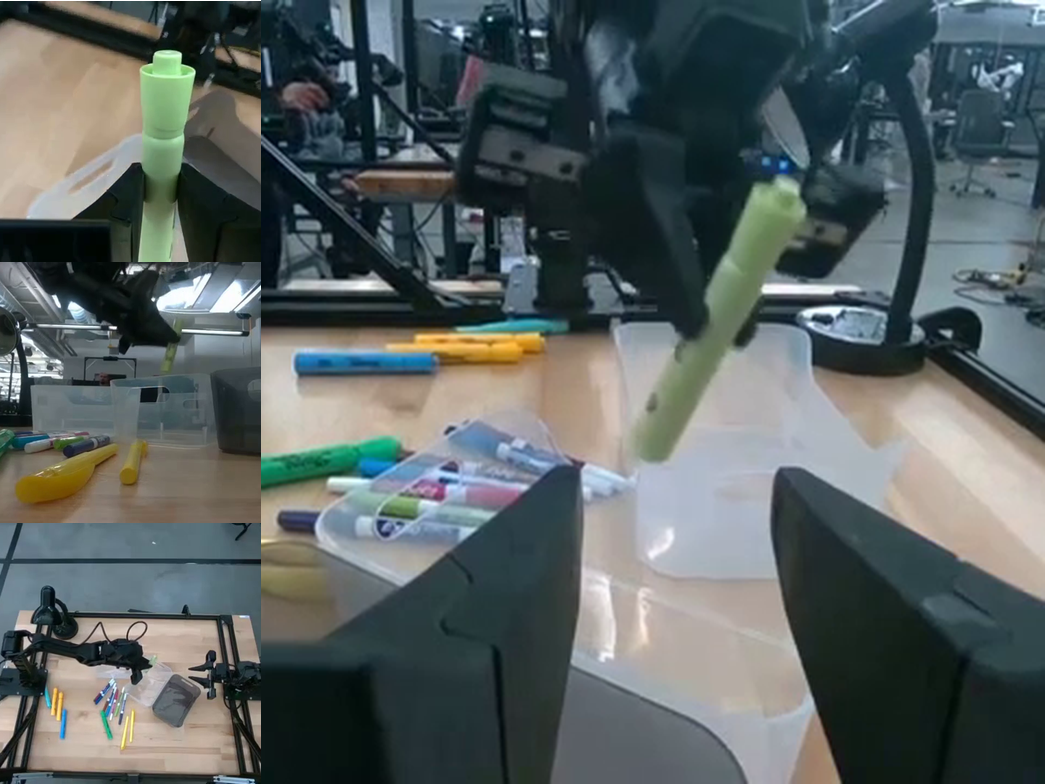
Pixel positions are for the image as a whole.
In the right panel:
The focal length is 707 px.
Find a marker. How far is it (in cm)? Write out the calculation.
Position in the image: (713, 328)
Edges: (639, 460), (792, 179)
Apparent span = √((792 − 639)² + (460 − 179)²) = 320 px
Actual span ≈ 10.1 cm
Depth = focal length × actual span / apparent span = 707 × 10.1 / 320 = 22.3 cm
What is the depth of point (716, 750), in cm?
20.4
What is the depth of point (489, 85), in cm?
25.7
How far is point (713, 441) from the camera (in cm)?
51.6
